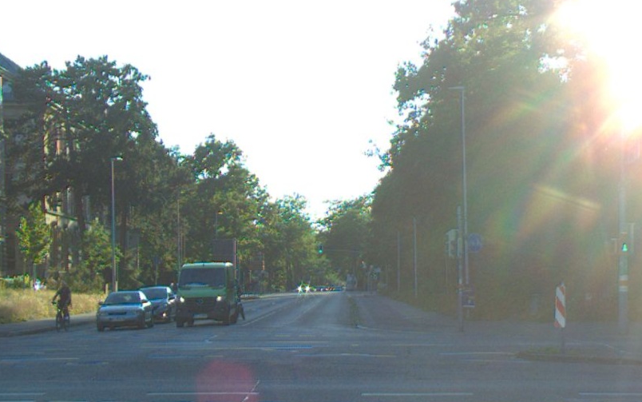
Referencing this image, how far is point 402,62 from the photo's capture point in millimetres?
54092

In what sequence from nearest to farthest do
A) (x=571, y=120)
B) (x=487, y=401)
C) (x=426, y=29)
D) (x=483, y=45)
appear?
1. (x=487, y=401)
2. (x=571, y=120)
3. (x=483, y=45)
4. (x=426, y=29)

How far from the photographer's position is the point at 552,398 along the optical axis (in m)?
16.6

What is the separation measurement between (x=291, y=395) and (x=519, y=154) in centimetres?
2904

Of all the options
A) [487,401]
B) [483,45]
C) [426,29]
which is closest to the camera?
[487,401]

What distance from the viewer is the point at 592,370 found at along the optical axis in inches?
843

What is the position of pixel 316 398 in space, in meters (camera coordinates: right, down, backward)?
(-0.06, 2.51, -17.15)

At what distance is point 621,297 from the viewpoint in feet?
124

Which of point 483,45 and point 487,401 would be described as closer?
point 487,401

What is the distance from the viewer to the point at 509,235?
156 feet

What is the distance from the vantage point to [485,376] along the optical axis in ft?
67.2

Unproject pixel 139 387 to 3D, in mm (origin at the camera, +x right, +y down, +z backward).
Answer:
(-2703, 2641, -19281)

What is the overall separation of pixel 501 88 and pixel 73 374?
107 ft

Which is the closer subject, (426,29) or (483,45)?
(483,45)

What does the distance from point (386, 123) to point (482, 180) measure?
5915 mm

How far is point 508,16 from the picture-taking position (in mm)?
53219

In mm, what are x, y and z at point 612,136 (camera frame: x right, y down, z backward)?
(10112, -2140, -44396)

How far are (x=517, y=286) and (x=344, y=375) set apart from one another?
27.1 metres

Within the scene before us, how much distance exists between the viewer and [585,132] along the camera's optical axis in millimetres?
43286

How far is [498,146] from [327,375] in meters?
33.1

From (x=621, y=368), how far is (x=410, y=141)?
105ft

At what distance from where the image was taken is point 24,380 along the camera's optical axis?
2069cm
